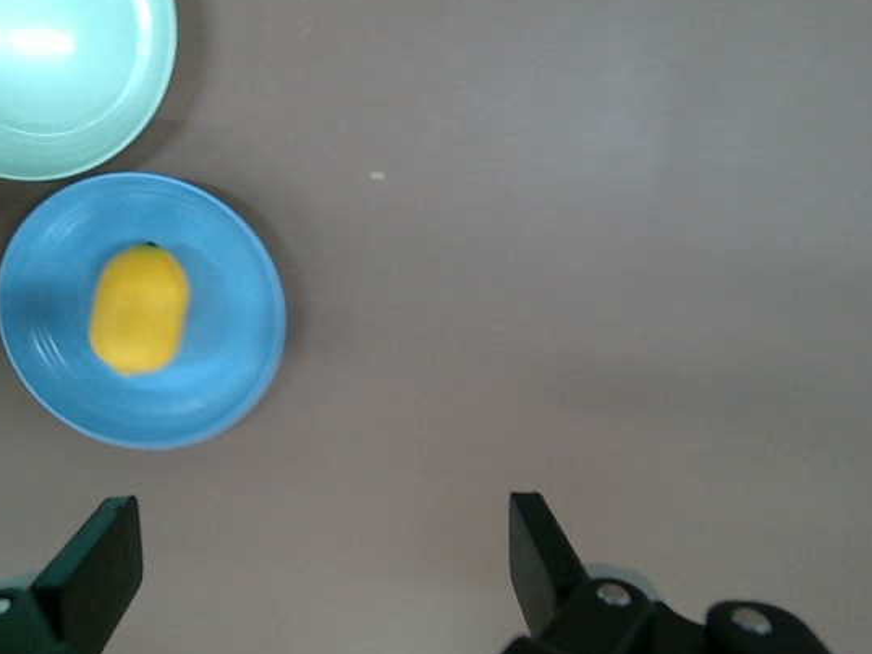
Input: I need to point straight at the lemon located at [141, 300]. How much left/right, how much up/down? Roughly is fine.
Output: left 130 mm / up 18 mm
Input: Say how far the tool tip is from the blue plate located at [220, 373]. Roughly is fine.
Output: approximately 305 mm
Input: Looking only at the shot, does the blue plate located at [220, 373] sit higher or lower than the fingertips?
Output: higher
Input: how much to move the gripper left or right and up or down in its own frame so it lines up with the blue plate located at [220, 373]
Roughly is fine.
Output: left 92 mm / down 43 mm
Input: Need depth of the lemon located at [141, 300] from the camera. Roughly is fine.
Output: approximately 399 mm
